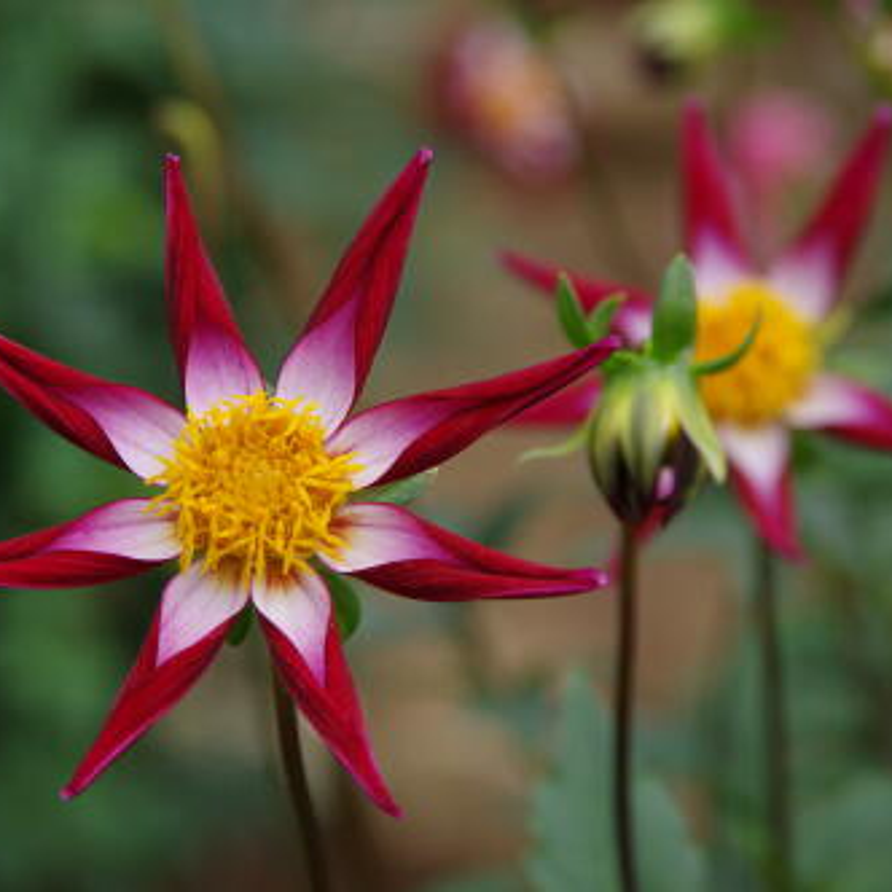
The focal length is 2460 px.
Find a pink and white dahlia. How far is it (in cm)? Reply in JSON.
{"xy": [261, 484], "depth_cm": 32.1}
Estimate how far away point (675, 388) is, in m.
0.327
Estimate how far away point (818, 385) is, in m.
0.399
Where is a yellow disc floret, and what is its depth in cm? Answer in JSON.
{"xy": [253, 487], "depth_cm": 32.0}
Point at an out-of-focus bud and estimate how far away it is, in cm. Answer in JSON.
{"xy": [654, 412], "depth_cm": 32.3}
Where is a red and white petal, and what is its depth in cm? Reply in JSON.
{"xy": [60, 552], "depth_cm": 30.5}
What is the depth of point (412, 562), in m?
0.305
